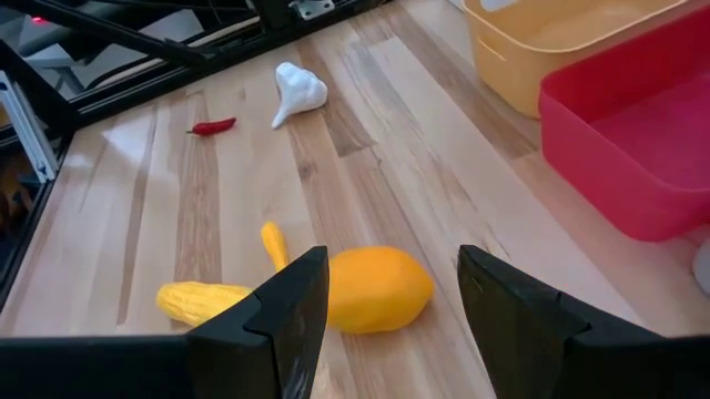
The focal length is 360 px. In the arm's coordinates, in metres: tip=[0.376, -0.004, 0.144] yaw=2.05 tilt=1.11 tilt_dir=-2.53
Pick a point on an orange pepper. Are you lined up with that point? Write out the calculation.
Orange pepper: at (372, 290)
Where the gripper would land if lowered vertically: (442, 390)
Gap right in the image ≈ -0.030 m
Gap up in the image ≈ 0.045 m
Image right, in the arm's axes = (cos(yaw), sin(yaw)) = (cos(2.05), sin(2.05)) = (-0.461, 0.887)
Image up, in the arm's axes = (-sin(yaw), cos(yaw)) = (-0.887, -0.461)
Move = gap right × image right + gap up × image up = -0.030 × (-0.461, 0.887) + 0.045 × (-0.887, -0.461) = (-0.026, -0.047) m
New position = tip + move = (0.376, -0.004) + (-0.026, -0.047) = (0.350, -0.051) m
Distance to move = √((-0.026)² + (-0.047)²) = 0.054 m
Lined up (within 0.02 m)? 0.054 ≥ 0.02, so no
